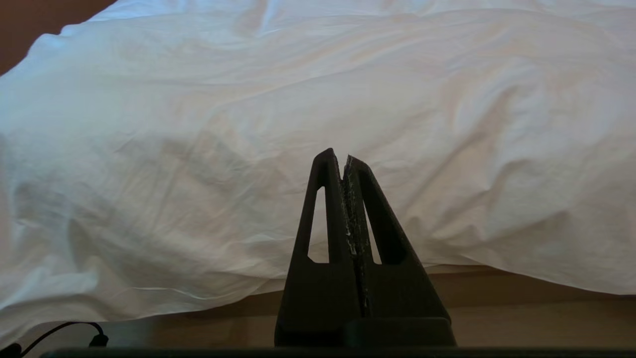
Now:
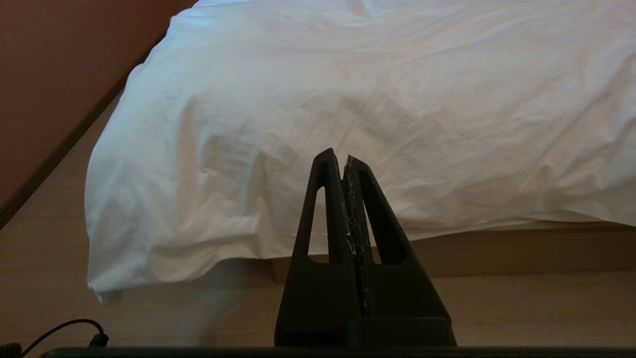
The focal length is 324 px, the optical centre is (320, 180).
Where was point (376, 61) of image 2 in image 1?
[223, 95]
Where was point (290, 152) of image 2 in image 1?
[106, 205]
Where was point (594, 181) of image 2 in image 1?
[475, 232]
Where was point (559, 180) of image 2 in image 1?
[435, 231]
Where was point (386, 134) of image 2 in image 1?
[220, 182]
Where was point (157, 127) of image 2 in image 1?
out of view
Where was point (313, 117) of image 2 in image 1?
[132, 163]
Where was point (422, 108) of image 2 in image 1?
[258, 153]
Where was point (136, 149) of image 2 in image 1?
out of view
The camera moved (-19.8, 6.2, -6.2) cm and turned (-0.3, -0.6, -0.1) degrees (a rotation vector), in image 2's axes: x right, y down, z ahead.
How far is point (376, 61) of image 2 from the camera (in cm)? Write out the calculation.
Match in image 1: (223, 95)
Lens distortion: small
With the camera's turn undone = (223, 95) rotated by (0.3, 0.6, 0.1) degrees = (227, 93)
Parallax in x = 227 - 376 = -149 px
Pixels from centre = 227 - 320 = -93 px
Depth = (focal length * move right - pixels from centre * move ahead) / parallax = (324 * (-19.8) - (-93) * (-6.2)) / (-149) = (-6415.2 - 576.6) / (-149) = -6991.8 / (-149) = 46.9 cm
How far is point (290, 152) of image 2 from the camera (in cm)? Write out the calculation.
Match in image 1: (106, 205)
Lens distortion: small
With the camera's turn undone = (106, 205) rotated by (0.3, 0.6, 0.1) degrees = (111, 203)
Parallax in x = 111 - 290 = -179 px
Pixels from centre = 111 - 320 = -209 px
Depth = (focal length * move right - pixels from centre * move ahead) / parallax = (324 * (-19.8) - (-209) * (-6.2)) / (-179) = (-6415.2 - 1295.8) / (-179) = -7711 / (-179) = 43.1 cm
